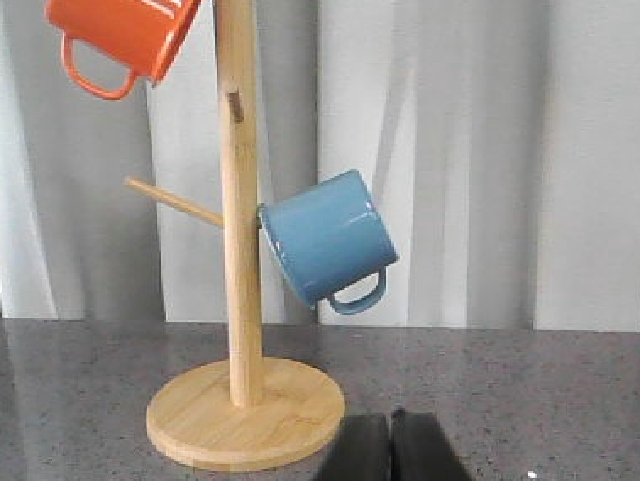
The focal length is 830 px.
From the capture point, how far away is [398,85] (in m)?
0.627

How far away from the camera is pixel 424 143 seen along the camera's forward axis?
644mm

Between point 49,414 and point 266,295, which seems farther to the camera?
point 266,295

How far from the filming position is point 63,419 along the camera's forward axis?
1.875 ft

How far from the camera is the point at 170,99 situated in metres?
0.656

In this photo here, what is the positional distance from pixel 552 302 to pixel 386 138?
0.200 m

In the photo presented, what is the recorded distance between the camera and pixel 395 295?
0.695 metres

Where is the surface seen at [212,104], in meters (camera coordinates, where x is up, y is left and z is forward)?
(0.101, 0.079, 0.636)

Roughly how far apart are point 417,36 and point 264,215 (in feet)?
0.655

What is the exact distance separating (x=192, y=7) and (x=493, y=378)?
33.9 cm

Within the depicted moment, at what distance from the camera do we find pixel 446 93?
0.637m

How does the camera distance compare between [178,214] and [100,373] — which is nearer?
[100,373]

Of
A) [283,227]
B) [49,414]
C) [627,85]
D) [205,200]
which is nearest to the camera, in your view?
[283,227]

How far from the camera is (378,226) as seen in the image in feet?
1.660

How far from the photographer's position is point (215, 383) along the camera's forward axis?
592 millimetres

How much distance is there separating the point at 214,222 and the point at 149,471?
156 mm

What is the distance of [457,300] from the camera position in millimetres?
698

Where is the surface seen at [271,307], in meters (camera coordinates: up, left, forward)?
(-0.056, 0.040, 0.703)

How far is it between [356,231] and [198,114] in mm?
203

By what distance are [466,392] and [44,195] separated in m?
0.367

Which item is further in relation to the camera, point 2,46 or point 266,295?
point 266,295

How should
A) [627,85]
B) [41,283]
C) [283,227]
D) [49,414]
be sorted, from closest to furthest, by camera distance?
[283,227], [49,414], [627,85], [41,283]

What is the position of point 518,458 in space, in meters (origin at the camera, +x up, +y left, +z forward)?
(-0.138, -0.126, 0.517)
